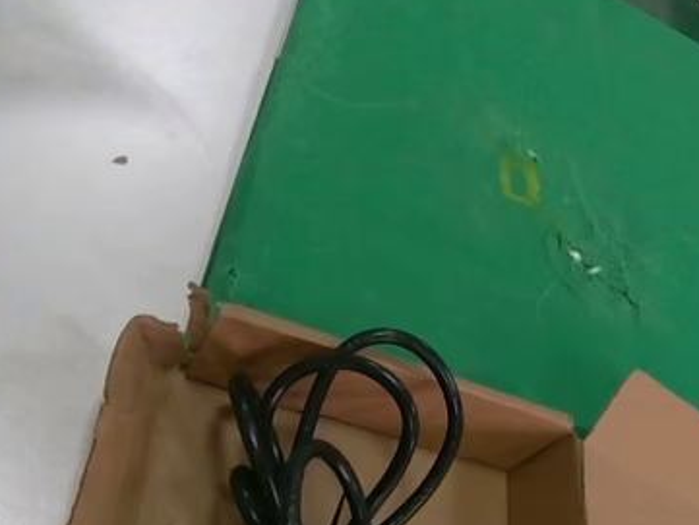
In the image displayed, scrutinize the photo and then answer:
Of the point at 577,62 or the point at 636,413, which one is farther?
the point at 577,62

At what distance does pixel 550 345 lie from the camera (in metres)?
0.44

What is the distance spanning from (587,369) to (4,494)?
318 millimetres

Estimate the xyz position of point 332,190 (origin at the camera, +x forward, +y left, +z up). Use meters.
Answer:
(0.430, 0.009, 0.039)

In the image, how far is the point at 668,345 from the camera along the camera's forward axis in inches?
19.36

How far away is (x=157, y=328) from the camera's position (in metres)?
0.29

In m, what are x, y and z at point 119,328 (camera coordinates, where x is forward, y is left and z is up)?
(0.340, 0.102, -0.030)

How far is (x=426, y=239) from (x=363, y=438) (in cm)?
13.8

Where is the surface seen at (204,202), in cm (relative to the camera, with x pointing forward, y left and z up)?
(39.7, 7.4, 3.0)

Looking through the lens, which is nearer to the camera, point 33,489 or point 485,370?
point 33,489

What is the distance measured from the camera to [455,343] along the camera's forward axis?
16.20 inches

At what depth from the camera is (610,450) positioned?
0.35 m

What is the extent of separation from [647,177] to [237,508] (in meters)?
0.43

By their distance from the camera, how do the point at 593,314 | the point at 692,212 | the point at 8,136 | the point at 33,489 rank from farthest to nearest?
1. the point at 692,212
2. the point at 593,314
3. the point at 8,136
4. the point at 33,489

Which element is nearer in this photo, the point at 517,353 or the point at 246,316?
the point at 246,316

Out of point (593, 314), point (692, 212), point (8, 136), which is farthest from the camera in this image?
point (692, 212)

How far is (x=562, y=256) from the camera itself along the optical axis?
0.49m

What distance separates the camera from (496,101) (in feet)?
1.79

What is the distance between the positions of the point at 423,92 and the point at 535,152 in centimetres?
9.1

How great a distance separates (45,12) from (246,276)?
18.4 cm

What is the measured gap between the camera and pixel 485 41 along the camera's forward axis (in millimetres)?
580

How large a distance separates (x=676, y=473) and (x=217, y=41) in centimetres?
35.8

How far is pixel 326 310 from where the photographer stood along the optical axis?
1.261ft
